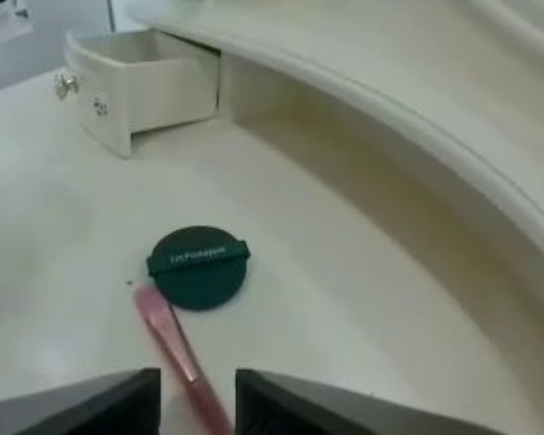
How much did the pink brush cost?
The photo doesn't show the brush's price, so I can't tell.
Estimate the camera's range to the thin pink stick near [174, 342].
4.9 inches
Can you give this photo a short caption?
Makeup items on a white vanity
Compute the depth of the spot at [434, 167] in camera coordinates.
9.3 inches
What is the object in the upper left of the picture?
It is a small open white drawer with a shiny knob.
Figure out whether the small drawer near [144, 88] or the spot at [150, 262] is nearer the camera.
The spot at [150, 262]
